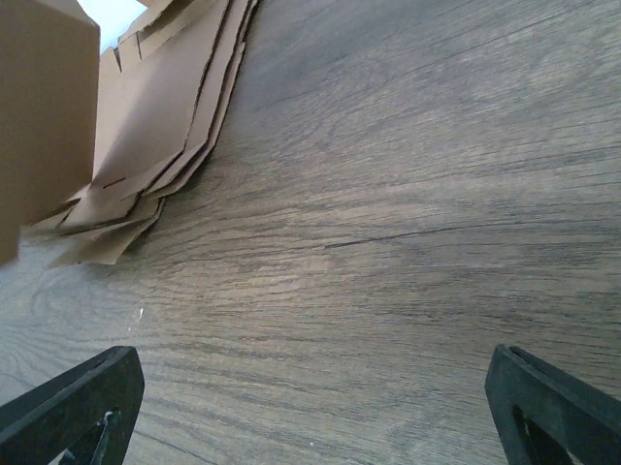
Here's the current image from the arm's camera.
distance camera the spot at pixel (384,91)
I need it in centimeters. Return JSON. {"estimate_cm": 24.1}
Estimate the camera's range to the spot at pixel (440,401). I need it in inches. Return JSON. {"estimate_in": 5.9}
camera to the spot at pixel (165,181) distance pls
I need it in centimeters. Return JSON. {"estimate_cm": 33.9}
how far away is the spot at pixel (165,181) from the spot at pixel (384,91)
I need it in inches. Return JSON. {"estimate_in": 8.2}
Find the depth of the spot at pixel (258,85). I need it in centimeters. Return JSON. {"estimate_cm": 34.8}
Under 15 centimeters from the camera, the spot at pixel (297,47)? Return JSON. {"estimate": false}
